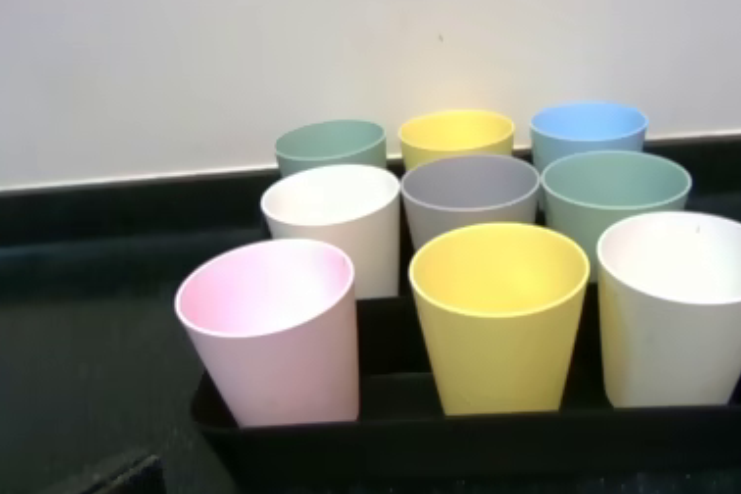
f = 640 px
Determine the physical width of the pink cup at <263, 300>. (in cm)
7.1
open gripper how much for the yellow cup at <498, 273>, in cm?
6.8
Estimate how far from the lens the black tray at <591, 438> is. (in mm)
283
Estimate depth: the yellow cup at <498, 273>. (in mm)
319
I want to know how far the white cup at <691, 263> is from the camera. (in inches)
12.5
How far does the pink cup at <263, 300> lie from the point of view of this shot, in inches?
12.6
